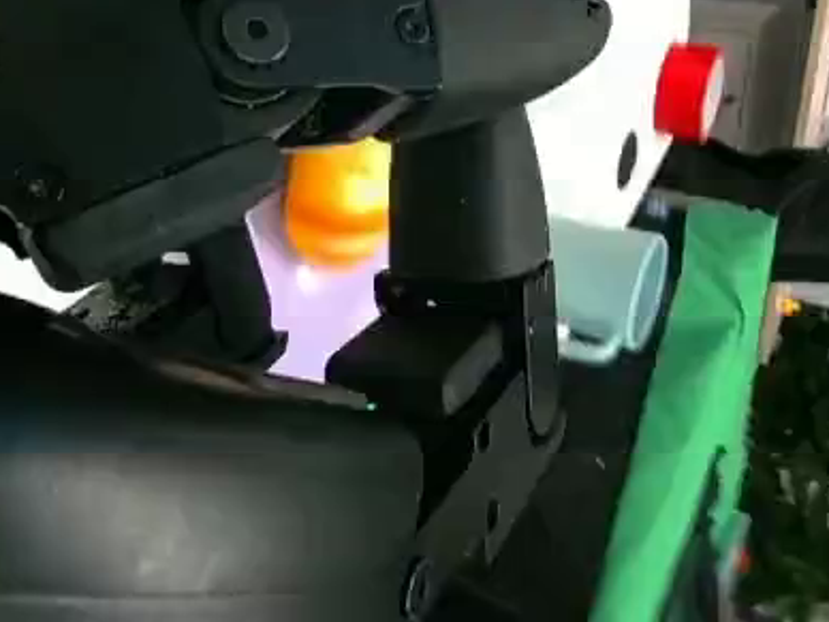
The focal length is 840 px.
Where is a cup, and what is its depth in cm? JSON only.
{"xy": [612, 270], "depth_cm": 54.6}
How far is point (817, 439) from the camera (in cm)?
390.8
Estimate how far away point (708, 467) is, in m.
1.103
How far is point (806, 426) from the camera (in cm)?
395.3
